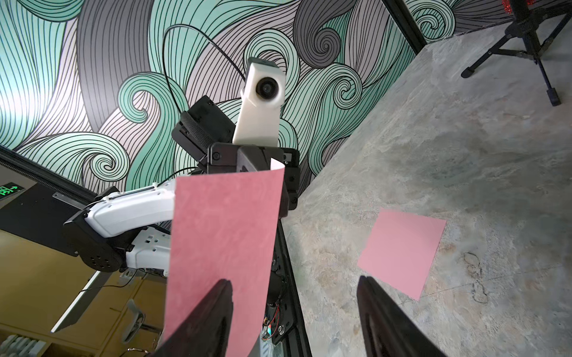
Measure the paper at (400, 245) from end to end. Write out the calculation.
Actual size ≈ 11.7 cm
Endpoints: (387, 283), (412, 214)
Size in the image = √((412 − 387)² + (283 − 214)²) = 73 px
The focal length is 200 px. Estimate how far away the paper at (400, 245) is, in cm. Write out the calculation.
Depth = focal length × actual size / size in the image = 200 × 11.7 / 73 = 32.1 cm
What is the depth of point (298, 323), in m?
0.410
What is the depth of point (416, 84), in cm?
54.6
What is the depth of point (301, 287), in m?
0.461
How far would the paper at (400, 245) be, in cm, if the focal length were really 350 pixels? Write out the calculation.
Depth = focal length × actual size / size in the image = 350 × 11.7 / 73 = 56.1 cm
